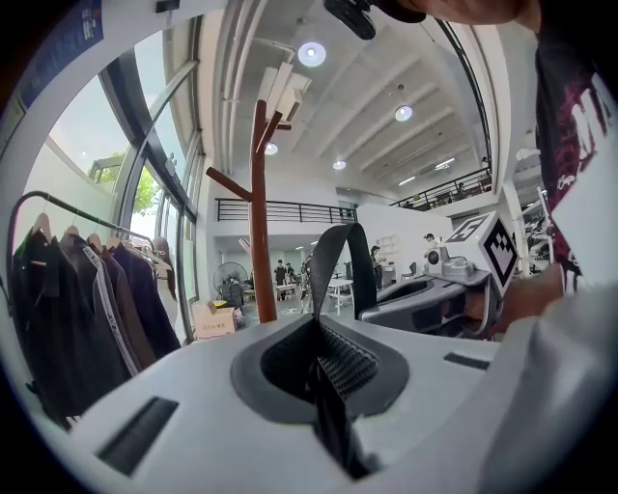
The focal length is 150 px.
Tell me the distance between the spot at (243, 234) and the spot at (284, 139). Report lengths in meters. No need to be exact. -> 3.71 meters.
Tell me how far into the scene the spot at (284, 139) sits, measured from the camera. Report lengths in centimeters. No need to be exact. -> 455 centimeters.
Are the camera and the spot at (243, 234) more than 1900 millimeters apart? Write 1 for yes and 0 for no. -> 1
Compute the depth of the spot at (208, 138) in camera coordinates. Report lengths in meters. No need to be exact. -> 2.74 meters.
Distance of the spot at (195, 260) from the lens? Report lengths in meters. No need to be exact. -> 2.90 meters.
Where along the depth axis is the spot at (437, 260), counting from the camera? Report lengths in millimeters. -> 139 millimeters.
